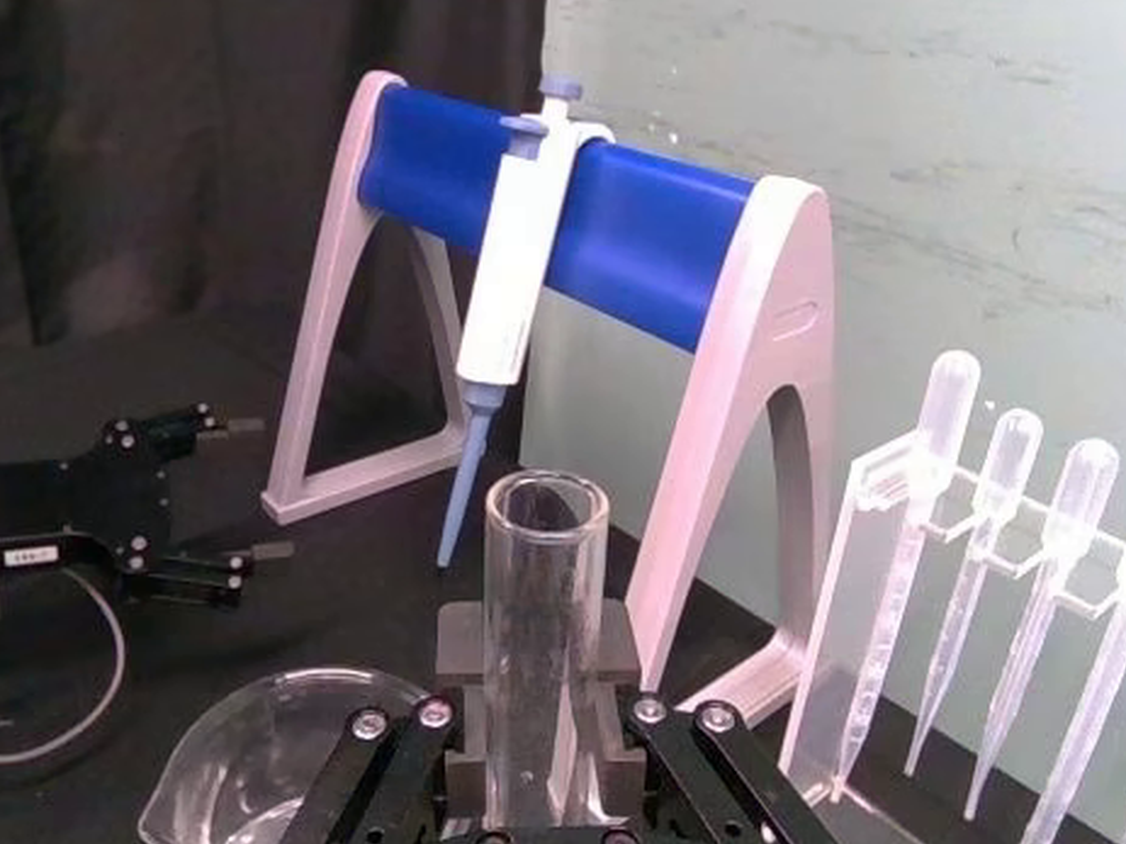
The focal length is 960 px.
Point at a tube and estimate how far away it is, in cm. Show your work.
Location: (528, 687)
Endpoints: (485, 649), (597, 652)
Span in the image = sqrt((597 - 485)**2 + (652 - 649)**2) = 112 px
Physical span ~ 1.7 cm
Distance = focal length * physical span / span in the image = 960 * 1.7 / 112 = 14.6 cm
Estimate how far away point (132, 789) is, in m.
0.427
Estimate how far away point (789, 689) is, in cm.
48.6
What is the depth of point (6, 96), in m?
0.745
